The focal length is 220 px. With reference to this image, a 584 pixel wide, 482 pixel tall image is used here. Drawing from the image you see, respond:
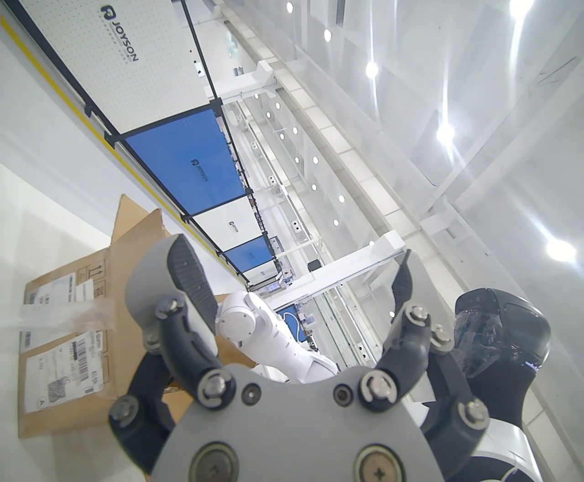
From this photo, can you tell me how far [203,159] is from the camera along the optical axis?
2.622m

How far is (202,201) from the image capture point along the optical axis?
3163mm

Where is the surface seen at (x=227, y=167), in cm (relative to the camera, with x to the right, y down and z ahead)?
(-93.4, -97.1, 285.0)

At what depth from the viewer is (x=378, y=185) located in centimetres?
553.5

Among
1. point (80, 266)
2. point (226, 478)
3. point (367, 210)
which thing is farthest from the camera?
point (367, 210)

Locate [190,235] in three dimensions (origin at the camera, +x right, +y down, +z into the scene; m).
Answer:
(-1.619, -0.076, 3.223)

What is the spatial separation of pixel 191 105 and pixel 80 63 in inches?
34.02

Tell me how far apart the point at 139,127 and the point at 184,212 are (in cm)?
133.0

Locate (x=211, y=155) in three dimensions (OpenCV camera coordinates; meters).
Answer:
(-1.060, -1.038, 2.625)

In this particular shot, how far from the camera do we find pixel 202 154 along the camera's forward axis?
2559 millimetres

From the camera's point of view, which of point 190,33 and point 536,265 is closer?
point 190,33

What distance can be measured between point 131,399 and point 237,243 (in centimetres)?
440.9

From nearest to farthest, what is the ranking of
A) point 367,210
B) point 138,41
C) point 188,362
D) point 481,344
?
point 188,362 → point 481,344 → point 138,41 → point 367,210

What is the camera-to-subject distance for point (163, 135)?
2202 mm

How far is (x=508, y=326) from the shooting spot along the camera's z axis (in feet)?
1.322

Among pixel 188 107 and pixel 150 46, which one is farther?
pixel 188 107

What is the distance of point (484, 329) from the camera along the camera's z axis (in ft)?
1.409

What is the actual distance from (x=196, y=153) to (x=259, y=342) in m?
2.638

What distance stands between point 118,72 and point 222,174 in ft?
4.688

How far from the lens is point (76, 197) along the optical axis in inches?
53.80

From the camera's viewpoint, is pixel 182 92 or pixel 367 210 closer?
pixel 182 92

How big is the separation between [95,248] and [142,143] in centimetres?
223.9

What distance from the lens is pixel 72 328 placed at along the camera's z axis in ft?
0.803
